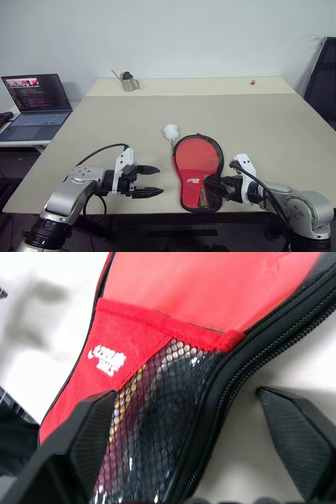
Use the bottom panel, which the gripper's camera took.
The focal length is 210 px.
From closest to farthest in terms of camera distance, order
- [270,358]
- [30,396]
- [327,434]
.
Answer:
1. [327,434]
2. [270,358]
3. [30,396]

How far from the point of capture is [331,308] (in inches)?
3.15

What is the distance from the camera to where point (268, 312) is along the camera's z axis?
0.086 meters

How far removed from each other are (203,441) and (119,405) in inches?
1.95

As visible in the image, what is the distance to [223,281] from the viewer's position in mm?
104

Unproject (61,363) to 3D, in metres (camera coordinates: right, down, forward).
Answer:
(-0.109, -0.015, 0.219)

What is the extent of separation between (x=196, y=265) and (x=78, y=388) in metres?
0.105

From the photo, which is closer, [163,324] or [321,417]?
[321,417]

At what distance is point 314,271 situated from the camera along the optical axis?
0.081 metres

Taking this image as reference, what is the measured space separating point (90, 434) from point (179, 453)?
4.0 centimetres

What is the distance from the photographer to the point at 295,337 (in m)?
0.085

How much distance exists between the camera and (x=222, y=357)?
0.279 feet

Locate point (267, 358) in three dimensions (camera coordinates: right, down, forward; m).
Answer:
(0.044, -0.008, 0.088)

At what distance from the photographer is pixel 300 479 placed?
7.1cm

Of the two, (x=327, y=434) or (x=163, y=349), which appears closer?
(x=327, y=434)

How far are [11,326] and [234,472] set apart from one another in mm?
345

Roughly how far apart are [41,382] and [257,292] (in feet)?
0.742

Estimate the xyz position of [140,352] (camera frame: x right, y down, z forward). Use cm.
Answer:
(-1.3, -1.4, 11.8)

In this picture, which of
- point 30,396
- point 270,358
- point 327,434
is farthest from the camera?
point 30,396

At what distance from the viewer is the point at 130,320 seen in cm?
13.2

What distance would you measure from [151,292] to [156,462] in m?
0.101

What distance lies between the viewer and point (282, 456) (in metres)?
0.083
